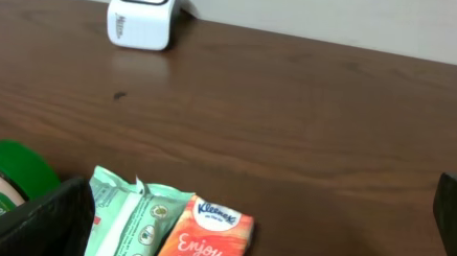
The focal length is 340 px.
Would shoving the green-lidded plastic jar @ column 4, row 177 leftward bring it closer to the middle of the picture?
no
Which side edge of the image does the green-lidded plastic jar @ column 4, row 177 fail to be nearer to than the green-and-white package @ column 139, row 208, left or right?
right
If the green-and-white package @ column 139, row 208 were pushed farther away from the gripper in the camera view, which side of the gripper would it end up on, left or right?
left
